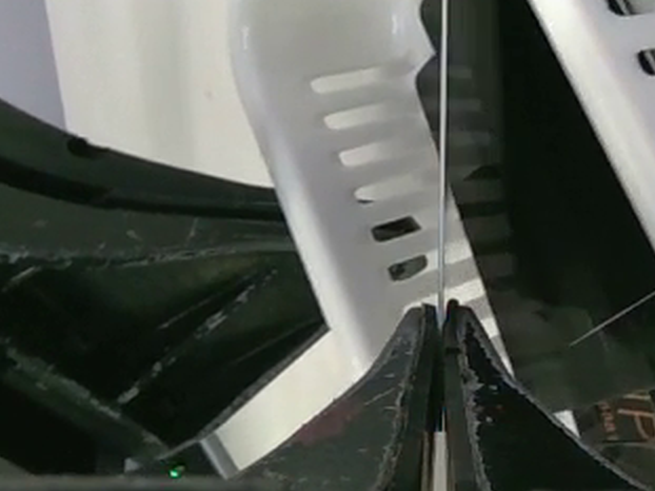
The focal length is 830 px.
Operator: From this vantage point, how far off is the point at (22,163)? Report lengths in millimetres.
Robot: About 187 millimetres
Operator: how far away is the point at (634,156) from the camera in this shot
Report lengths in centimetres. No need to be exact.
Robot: About 9 centimetres
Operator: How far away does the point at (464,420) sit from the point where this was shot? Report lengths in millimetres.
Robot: About 92 millimetres
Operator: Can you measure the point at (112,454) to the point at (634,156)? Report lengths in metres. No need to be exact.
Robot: About 0.16 metres
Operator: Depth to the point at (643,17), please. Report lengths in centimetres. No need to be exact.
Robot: About 11 centimetres
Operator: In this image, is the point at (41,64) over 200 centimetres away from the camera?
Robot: Nope
